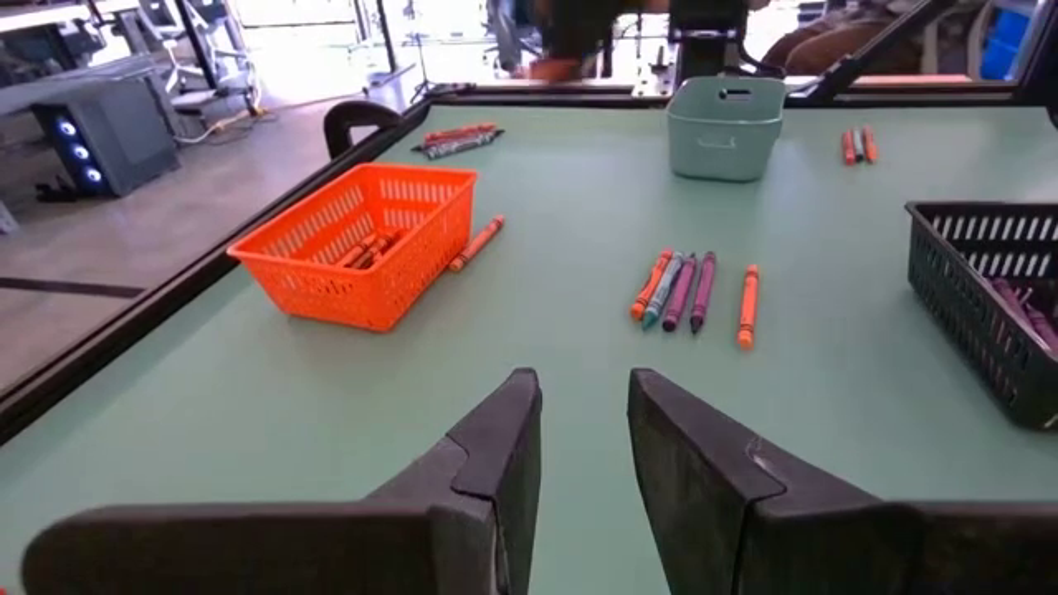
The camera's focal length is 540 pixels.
(1) If an object at the centre and the teal bin at [718, 99] were listed from right to left, would the teal bin at [718, 99] be listed before or after the centre object?
Solution: Before.
(2) Scanning this image right to left, as in Arabic, would you reach the teal bin at [718, 99] before or after the centre?
Solution: Before.
